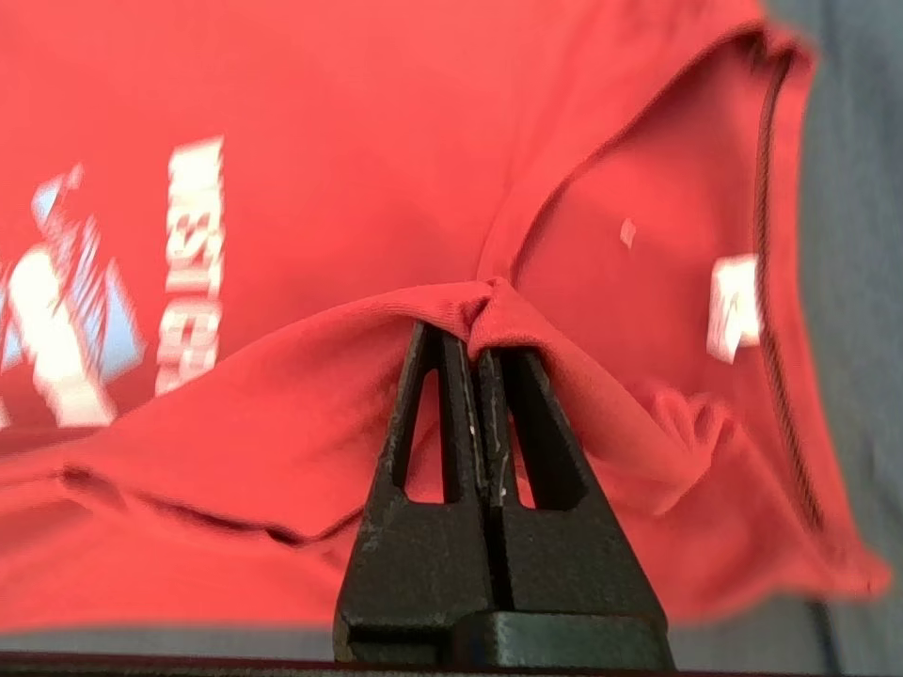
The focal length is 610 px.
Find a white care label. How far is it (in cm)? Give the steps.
Position in the image: (733, 332)
Endpoints: (734, 257), (734, 358)
Size in the image = 358 - 257 = 101 px
True size ≈ 3.3 cm
Depth = focal length * true size / size in the image = 610 * 3.3 / 101 = 19.9 cm
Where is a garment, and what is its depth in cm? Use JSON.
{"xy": [177, 194], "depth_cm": 25.2}
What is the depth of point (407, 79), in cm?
23.1
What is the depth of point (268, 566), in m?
0.204
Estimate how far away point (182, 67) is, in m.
0.257
